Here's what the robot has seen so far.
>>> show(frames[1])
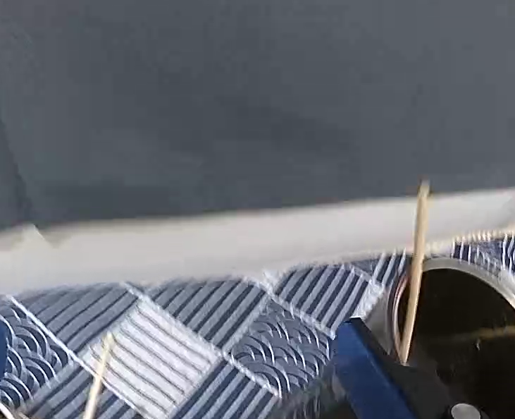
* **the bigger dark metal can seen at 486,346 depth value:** 223 millimeters.
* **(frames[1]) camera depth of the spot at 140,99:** 292 millimeters.
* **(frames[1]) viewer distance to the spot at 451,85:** 388 millimeters.
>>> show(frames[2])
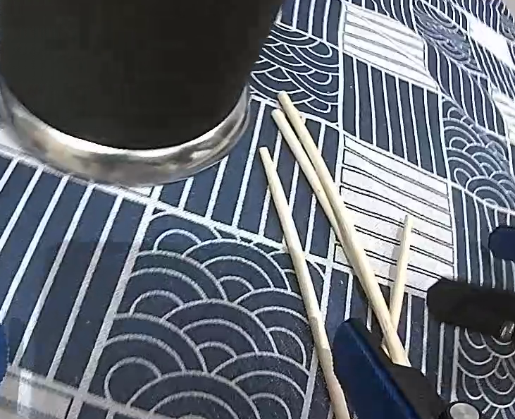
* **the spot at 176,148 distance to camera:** 160 millimeters.
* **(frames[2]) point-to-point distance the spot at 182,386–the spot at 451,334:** 124 millimeters.
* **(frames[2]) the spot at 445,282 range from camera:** 184 millimeters.
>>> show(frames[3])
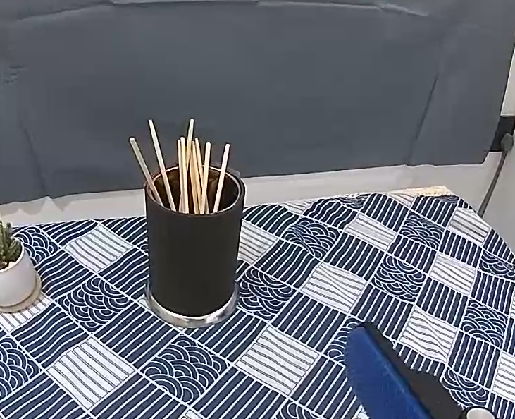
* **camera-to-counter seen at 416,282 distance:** 590 millimeters.
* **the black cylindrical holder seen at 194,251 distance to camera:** 434 millimeters.
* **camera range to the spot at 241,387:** 433 millimeters.
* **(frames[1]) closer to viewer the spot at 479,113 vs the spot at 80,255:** The spot at 80,255.
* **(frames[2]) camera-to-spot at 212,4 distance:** 109 millimeters.
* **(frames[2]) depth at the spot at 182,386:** 127 millimeters.
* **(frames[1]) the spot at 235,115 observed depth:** 332 millimeters.
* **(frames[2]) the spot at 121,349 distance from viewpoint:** 125 millimeters.
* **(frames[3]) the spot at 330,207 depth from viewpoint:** 711 millimeters.
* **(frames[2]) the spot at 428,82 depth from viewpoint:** 275 millimeters.
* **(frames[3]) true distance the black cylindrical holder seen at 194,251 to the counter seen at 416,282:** 340 millimeters.
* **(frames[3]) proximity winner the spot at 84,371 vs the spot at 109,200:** The spot at 84,371.
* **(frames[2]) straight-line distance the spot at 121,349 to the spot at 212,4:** 106 millimeters.
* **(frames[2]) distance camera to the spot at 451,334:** 179 millimeters.
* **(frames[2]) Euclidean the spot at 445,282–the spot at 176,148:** 133 millimeters.
